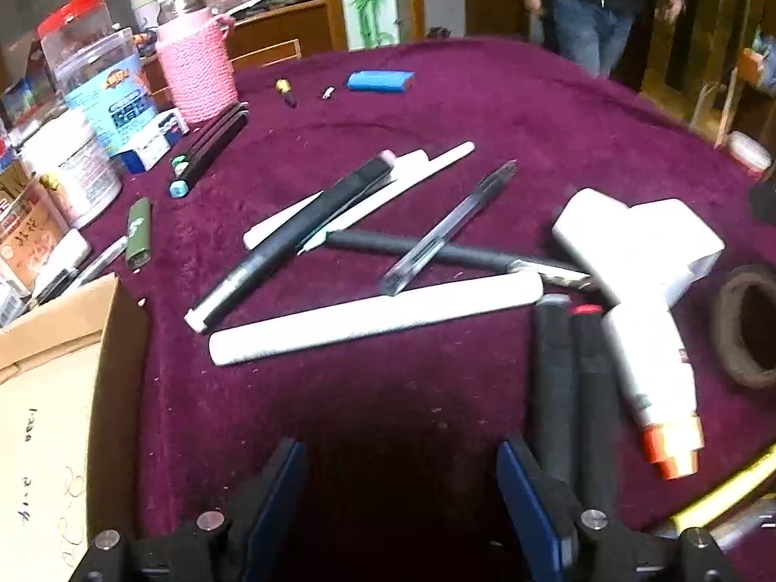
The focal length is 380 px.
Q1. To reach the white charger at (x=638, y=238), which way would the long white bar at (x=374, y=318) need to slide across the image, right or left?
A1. right

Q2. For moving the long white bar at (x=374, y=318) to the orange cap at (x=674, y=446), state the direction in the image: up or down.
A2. down

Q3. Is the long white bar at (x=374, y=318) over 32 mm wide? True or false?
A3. false

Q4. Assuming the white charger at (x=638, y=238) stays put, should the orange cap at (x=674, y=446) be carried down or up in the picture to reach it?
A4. up

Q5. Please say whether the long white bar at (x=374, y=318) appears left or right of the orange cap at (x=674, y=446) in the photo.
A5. left

